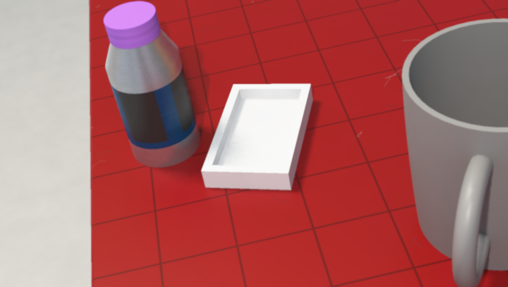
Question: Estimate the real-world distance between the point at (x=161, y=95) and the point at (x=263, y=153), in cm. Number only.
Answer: 7.1

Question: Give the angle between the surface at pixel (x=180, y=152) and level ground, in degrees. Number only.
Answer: 90

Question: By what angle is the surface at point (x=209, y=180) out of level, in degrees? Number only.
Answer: 90

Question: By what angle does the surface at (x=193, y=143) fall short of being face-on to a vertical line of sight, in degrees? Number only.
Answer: 90

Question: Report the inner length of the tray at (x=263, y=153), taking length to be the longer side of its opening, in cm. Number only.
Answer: 7.5

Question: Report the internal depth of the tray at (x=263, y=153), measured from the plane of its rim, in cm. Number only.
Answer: 0.8

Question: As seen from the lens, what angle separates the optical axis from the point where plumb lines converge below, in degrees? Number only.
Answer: 51

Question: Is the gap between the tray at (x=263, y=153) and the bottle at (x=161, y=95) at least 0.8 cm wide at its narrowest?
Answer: Yep

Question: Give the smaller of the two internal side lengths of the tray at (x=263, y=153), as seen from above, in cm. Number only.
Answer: 4.1

